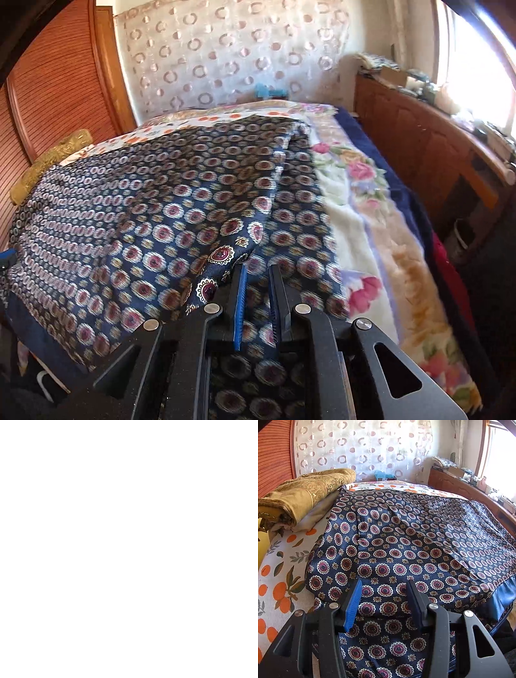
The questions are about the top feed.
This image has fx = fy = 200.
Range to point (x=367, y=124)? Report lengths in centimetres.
around 136.3 cm
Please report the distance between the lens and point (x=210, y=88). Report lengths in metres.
around 1.653 m
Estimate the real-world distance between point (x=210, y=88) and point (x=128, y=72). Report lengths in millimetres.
around 1010 mm
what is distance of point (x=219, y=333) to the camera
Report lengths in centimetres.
around 6.7 cm
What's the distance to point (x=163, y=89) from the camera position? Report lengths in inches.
around 64.1 in
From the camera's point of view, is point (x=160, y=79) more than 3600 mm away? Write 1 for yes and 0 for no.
0
